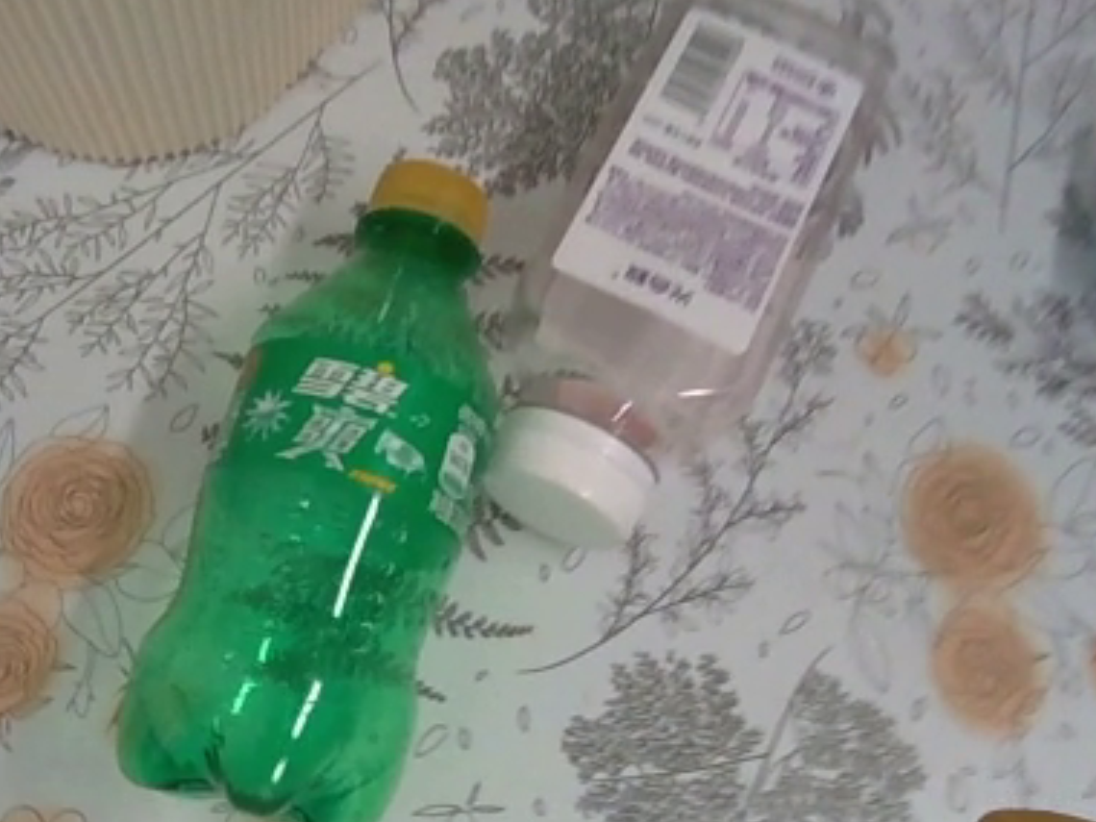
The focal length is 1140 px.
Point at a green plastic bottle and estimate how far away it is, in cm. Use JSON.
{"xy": [272, 685], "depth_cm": 22.6}
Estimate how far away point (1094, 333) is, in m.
0.330
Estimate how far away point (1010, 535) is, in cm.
30.7
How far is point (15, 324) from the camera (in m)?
0.308
